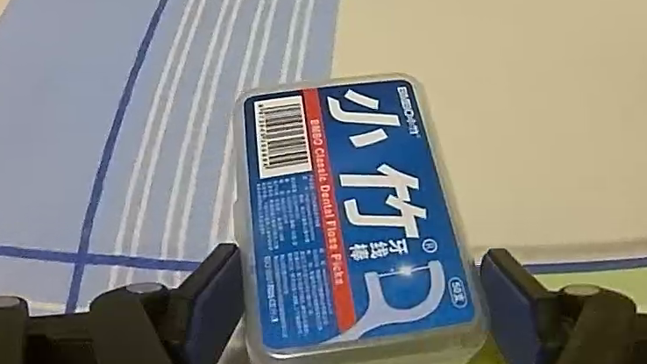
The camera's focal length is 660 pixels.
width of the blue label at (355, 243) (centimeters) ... 4.5
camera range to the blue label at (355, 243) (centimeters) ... 14.5
